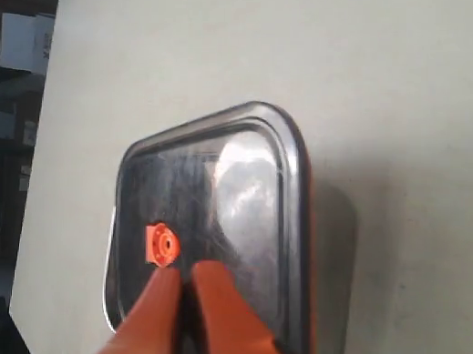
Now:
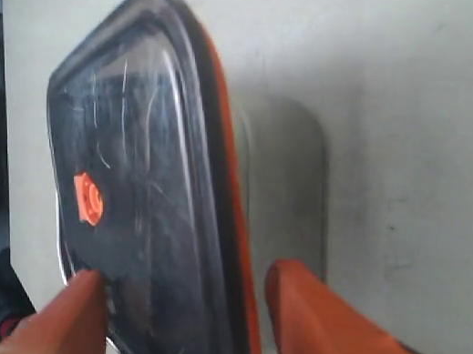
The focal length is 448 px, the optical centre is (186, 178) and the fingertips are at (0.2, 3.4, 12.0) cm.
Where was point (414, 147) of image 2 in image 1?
[423, 229]
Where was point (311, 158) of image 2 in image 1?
[345, 230]
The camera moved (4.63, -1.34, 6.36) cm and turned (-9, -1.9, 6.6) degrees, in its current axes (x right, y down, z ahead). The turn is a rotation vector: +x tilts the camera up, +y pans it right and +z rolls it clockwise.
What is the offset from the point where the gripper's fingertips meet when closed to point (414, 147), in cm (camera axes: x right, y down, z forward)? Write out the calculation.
In image 1: (423, 229)
Lens distortion: small
With the camera's turn undone = (423, 229) rotated by (9, 1.9, -6.6) degrees = (442, 130)
Shift in x = 442 - 414 = 28 px
Pixels from centre = 442 - 186 = 256 px
Depth = (focal length × move right - pixels from centre × move ahead) / shift = (448 × 4.63 - 256 × 6.36) / 28 = (2074.24 - 1628.16) / 28 = 446.08 / 28 = 15.9 cm
Right of the camera = (x - centre x) × depth / focal length = (414 - 186) × 15.9 / 448 = 8.1 cm
Down from the camera = (y - centre y) × depth / focal length = (147 - 178) × 15.9 / 448 = -1.1 cm
Offset = (right, down, depth) - fingertips = (8.1, -1.1, 15.9) - (0.2, 3.4, 12.0) = (7.9, -4.5, 3.9) cm
Between the fingers? no
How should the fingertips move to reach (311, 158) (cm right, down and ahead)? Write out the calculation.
In image 1: (345, 230)
Lens distortion: small
With the camera's turn undone = (345, 230) rotated by (9, 1.9, -6.6) degrees = (362, 140)
Shift in x = 362 - 311 = 51 px
Pixels from centre = 362 - 186 = 176 px
Depth = (focal length × move right - pixels from centre × move ahead) / shift = (448 × 4.63 - 176 × 6.36) / 51 = (2074.24 - 1119.36) / 51 = 954.88 / 51 = 18.7 cm
Right of the camera = (x - centre x) × depth / focal length = (311 - 186) × 18.7 / 448 = 5.2 cm
Down from the camera = (y - centre y) × depth / focal length = (158 - 178) × 18.7 / 448 = -0.8 cm
Offset = (right, down, depth) - fingertips = (5.2, -0.8, 18.7) - (0.2, 3.4, 12.0) = (5.0, -4.2, 6.7) cm
Between the fingers? no
